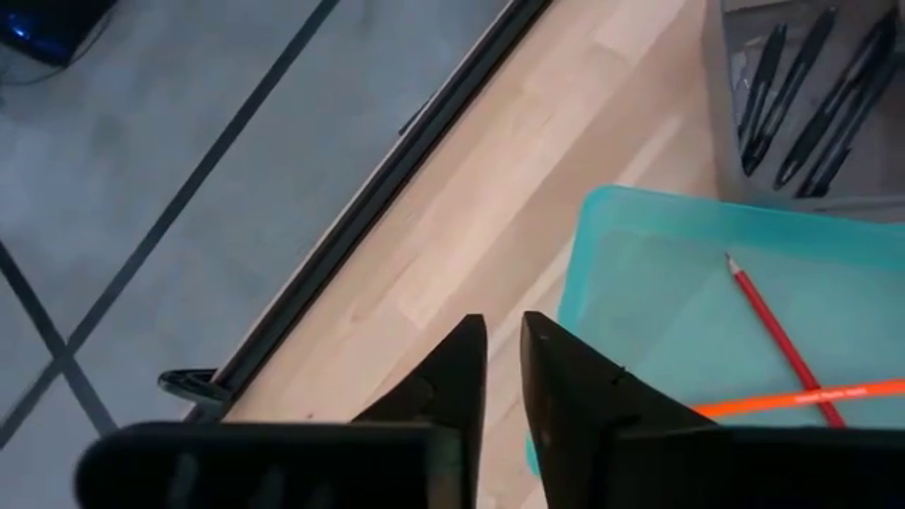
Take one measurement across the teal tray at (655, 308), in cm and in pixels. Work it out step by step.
Physical span: about 13.0 cm
Edge pixels: (724, 398), (750, 206)
Span in pixels = sqrt((750 - 724)^2 + (398 - 206)^2) = 194 px
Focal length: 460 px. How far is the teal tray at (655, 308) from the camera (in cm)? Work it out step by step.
Depth = focal length * physical span / span in pixels = 460 * 13.0 / 194 = 30.8 cm
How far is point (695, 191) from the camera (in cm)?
34.4
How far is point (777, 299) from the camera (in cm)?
31.0
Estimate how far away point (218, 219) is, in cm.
161.4
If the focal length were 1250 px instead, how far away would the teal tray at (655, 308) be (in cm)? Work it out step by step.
Depth = focal length * physical span / span in pixels = 1250 * 13.0 / 194 = 83.8 cm
